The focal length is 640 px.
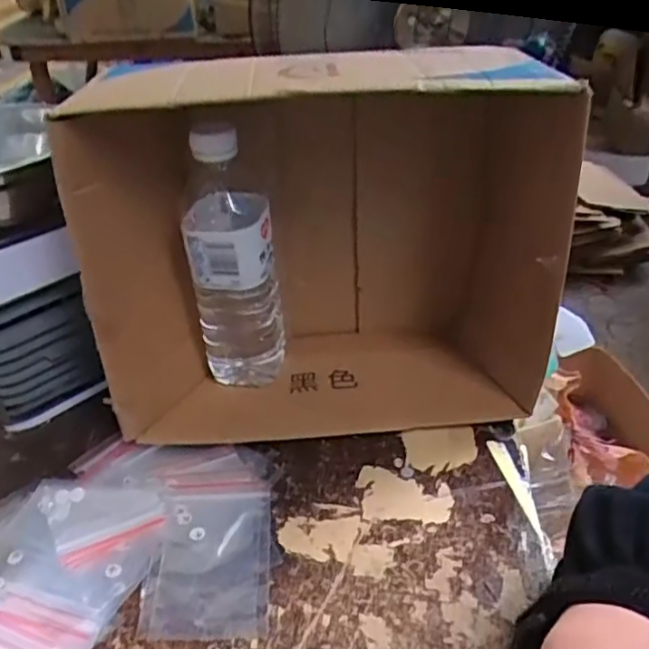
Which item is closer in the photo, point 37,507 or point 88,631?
point 88,631

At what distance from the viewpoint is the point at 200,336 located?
528mm

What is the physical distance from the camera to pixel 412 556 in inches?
16.29

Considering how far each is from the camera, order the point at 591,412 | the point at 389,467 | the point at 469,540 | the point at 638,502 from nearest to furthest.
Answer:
1. the point at 638,502
2. the point at 469,540
3. the point at 389,467
4. the point at 591,412

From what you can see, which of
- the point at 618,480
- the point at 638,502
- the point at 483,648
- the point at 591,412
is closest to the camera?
the point at 638,502

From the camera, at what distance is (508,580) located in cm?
39.6

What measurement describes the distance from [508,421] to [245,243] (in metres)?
0.25

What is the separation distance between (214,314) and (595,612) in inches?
13.12

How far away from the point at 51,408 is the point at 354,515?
267 millimetres

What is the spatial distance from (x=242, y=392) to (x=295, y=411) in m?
0.05

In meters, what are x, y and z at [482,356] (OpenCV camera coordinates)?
(0.153, 0.031, 0.617)

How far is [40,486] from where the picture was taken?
445 millimetres

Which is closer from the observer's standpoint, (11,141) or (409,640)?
(409,640)

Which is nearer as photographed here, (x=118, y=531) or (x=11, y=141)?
(x=118, y=531)

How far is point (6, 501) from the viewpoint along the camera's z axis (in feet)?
1.50

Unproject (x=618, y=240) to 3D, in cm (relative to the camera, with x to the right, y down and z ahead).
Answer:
(99.7, -28.4, 216.0)

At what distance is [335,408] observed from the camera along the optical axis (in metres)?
0.52

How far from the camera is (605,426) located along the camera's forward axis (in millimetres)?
1592

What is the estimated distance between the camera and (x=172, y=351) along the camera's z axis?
51.0 centimetres

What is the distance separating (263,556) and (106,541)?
0.10 metres

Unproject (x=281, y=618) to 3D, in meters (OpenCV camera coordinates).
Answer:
(-0.026, 0.177, 0.384)

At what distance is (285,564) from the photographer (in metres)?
0.41

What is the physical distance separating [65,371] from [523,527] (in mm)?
376
